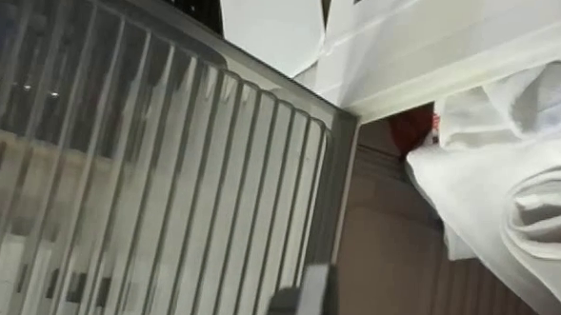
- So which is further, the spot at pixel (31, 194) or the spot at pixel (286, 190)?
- the spot at pixel (286, 190)
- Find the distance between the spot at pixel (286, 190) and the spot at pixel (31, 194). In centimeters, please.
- 12.4 cm
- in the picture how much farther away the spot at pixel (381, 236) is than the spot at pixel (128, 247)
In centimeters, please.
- 12.2 cm
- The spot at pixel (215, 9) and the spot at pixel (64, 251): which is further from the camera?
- the spot at pixel (215, 9)
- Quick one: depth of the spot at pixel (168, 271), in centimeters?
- 28.5 cm
